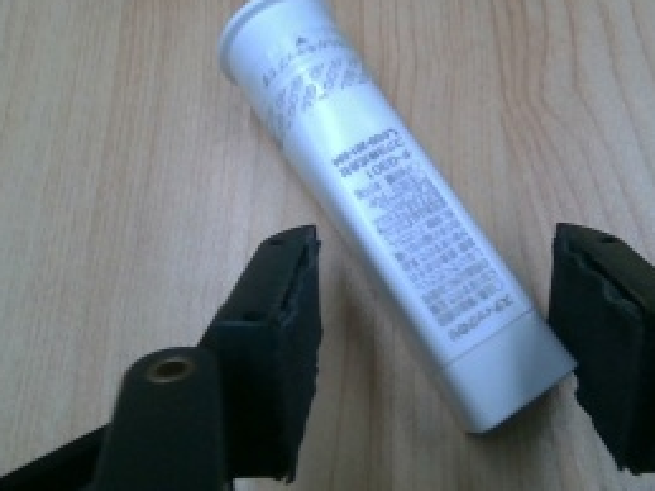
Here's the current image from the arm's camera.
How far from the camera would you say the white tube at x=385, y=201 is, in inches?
About 3.7 inches.
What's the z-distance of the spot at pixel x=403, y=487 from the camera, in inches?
Somewhere near 3.9 inches.
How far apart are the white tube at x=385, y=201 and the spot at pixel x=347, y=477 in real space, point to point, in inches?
Roughly 2.0 inches.
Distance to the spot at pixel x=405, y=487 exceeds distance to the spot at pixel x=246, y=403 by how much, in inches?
My estimate is 1.2 inches.
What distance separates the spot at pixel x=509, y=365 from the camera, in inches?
About 3.4 inches.
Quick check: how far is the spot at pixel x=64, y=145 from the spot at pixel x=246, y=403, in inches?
~3.5 inches
